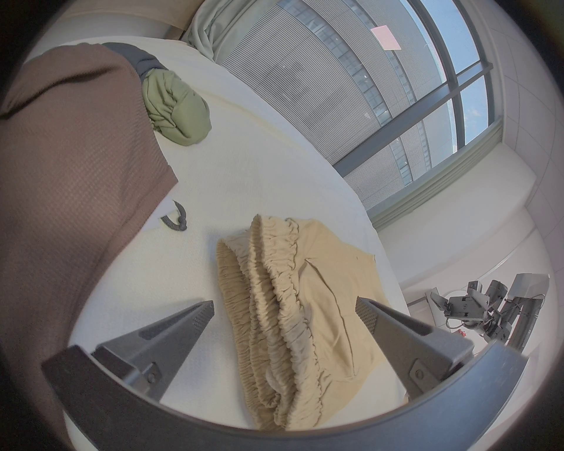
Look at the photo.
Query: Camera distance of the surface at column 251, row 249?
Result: 8.7 centimetres
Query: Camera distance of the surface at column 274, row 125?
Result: 46.9 centimetres
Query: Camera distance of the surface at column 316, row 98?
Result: 92.0 centimetres
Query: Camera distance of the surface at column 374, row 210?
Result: 162.9 centimetres
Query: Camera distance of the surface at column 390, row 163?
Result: 127.8 centimetres
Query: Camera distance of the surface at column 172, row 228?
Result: 10.1 centimetres
